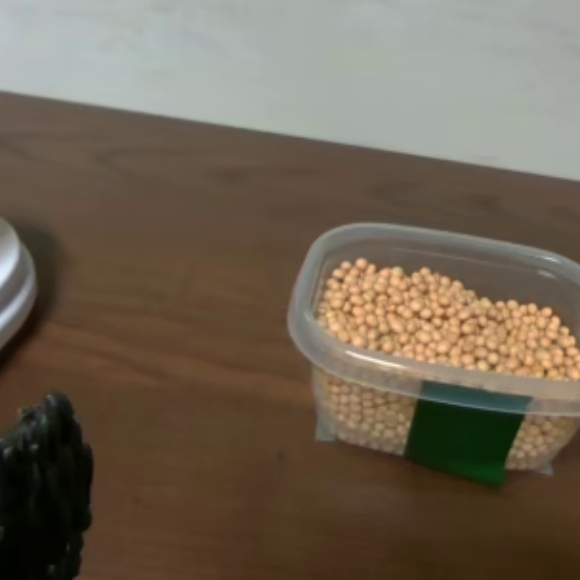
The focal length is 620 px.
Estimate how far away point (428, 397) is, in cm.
25.1
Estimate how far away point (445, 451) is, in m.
0.28
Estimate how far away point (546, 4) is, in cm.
55.2
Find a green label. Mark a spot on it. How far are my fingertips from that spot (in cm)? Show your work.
Where the fingertips would meet: pixel (380, 461), depth ~ 9.5 cm
Green label: pixel (460, 437), depth ~ 27.6 cm
Ahead = object depth - fingertip depth = 27.6 - 9.5 = 18.1 cm
Right of the fingertips ~ 3.6 cm
Down from the fingertips ~ 5.6 cm
Straight-line distance = sqrt(ahead**2 + right**2 + down**2) = sqrt(18.1**2 + 3.6**2 + 5.6**2) = 19.3 cm
